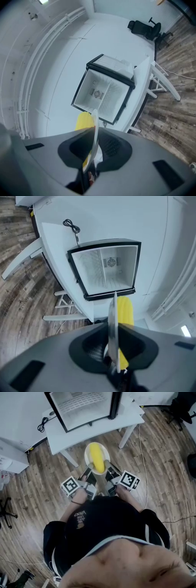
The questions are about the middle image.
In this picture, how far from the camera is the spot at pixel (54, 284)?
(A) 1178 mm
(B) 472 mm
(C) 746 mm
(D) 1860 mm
A
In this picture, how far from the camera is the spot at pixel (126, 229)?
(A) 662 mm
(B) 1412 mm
A
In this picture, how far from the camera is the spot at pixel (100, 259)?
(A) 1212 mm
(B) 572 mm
B
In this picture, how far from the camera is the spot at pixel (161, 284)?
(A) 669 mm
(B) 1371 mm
B
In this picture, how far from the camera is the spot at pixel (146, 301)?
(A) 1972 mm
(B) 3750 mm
A
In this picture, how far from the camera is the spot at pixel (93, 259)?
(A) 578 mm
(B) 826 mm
A
